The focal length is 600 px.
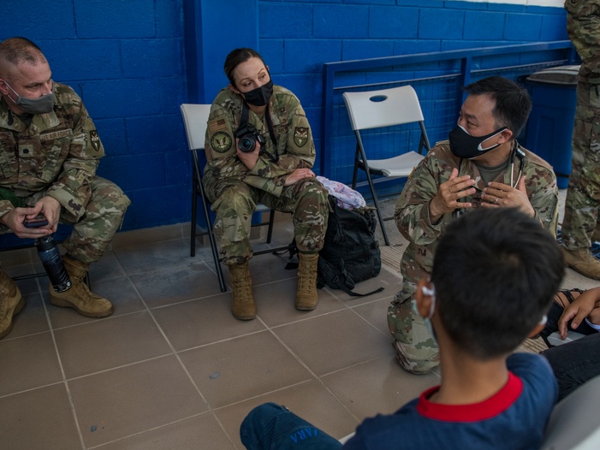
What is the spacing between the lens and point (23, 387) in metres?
2.31

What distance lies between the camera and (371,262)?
3194 mm

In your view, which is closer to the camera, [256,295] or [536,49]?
[256,295]

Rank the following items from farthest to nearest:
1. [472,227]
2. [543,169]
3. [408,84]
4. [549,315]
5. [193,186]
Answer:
[408,84], [193,186], [543,169], [549,315], [472,227]

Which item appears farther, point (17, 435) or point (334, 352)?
point (334, 352)

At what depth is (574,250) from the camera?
3.31m

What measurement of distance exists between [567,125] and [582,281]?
181 cm

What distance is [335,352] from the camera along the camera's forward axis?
2.55 meters

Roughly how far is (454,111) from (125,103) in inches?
102

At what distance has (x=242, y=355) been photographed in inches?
99.6

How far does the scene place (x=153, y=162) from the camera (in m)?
3.56

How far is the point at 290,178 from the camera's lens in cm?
300

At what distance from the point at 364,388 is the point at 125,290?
1.44m

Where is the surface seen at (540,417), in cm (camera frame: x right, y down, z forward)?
(39, 31, 95)

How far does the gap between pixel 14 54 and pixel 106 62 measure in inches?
30.1

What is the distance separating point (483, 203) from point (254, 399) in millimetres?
1105

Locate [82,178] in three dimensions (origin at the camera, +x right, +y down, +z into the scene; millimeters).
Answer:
(-1034, -221, 2869)

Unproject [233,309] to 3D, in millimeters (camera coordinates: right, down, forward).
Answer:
(-319, 404, 2850)

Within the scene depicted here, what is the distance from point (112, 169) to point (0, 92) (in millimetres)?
849

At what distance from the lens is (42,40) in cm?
307

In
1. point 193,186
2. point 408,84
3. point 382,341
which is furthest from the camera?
point 408,84

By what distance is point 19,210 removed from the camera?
8.52 feet
